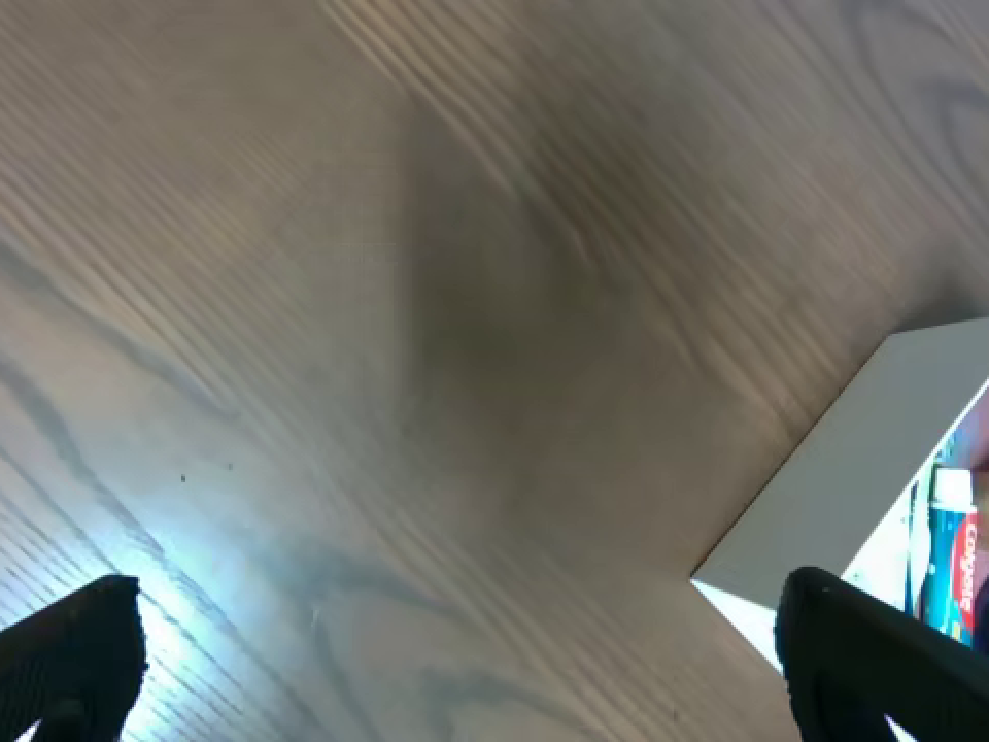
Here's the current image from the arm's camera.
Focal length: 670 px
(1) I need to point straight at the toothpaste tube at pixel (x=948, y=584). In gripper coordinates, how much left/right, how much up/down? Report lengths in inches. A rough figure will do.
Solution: In the end effector's frame, pointing the fingers straight at the toothpaste tube at pixel (x=948, y=584) calls for a shift of 11 in to the right and 8 in down.
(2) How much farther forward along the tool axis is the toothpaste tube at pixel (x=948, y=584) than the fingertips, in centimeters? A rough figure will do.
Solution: Along the gripper's pointing direction, the toothpaste tube at pixel (x=948, y=584) lies ahead of the fingertips by 21 cm.
